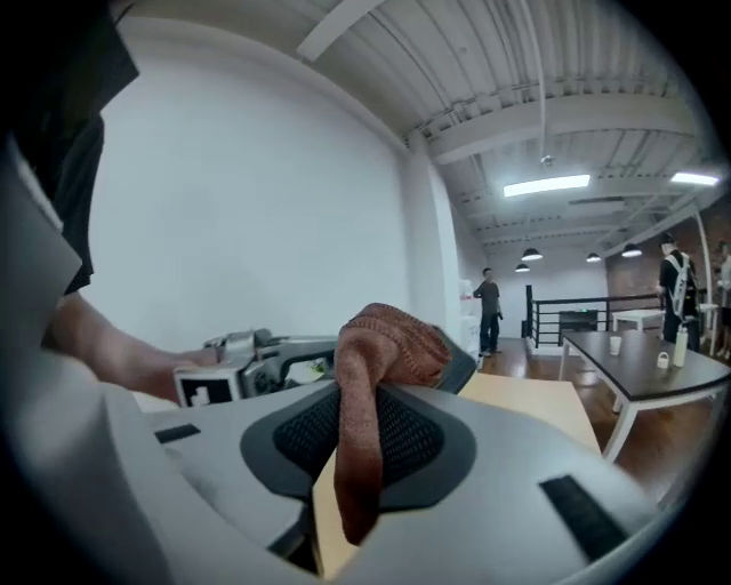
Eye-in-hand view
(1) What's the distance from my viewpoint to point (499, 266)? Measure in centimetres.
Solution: 468.7
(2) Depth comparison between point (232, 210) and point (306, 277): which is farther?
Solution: point (306, 277)
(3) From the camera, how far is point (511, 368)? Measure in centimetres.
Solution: 211.1
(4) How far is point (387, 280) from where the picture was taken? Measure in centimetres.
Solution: 120.2
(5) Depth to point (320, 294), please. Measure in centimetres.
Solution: 80.7
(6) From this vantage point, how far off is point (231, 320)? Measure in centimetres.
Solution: 52.2
